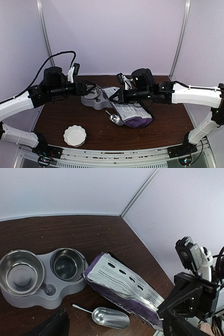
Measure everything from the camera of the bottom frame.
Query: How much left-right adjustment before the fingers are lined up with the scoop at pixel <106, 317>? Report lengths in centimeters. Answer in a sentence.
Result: The left-right offset of the scoop at pixel <106, 317> with respect to the end effector is 2.7cm left.
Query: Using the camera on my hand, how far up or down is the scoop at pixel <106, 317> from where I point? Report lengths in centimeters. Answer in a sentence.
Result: Viewed through the wrist-mounted camera, the scoop at pixel <106, 317> is displaced vertically from the gripper's boresight by 21.1cm down.
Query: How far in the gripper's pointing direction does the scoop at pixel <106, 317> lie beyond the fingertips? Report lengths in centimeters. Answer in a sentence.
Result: In the pointing direction, the distance still to close between the jaws and the scoop at pixel <106, 317> is 14.8cm.
